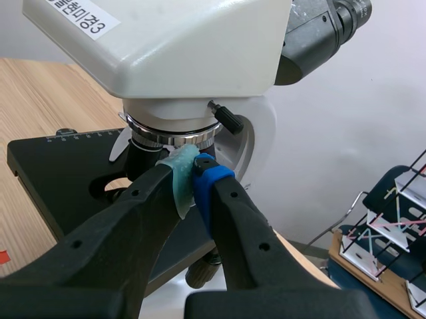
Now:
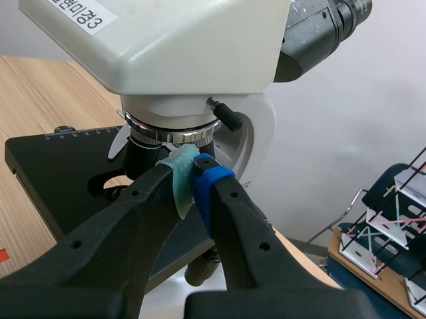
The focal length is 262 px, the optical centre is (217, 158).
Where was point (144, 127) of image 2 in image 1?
[146, 130]
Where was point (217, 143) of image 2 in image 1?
[218, 146]
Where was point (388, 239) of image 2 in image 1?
[389, 241]
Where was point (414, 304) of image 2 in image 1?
[415, 307]
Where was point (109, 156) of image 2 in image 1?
[110, 158]
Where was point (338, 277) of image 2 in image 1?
[338, 279]
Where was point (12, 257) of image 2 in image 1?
[12, 259]
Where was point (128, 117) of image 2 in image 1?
[129, 120]
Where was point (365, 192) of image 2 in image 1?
[365, 194]
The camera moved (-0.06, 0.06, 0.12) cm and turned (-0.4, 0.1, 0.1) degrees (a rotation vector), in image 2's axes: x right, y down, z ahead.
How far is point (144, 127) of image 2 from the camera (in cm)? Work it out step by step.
Match in image 1: (146, 130)
Lens distortion: small
Corrected for the turn = (146, 130) rotated by (0.4, -0.1, -0.1) degrees = (145, 128)
Parallax in x = 145 − 144 = 1 px, too small to triangulate
Depth ≈ 15.3 cm
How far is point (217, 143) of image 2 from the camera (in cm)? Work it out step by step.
Match in image 1: (218, 146)
Lens distortion: small
Corrected for the turn = (218, 146) rotated by (0.4, -0.1, -0.1) degrees = (218, 144)
Parallax in x = 218 − 217 = 1 px, too small to triangulate
Depth ≈ 25.9 cm
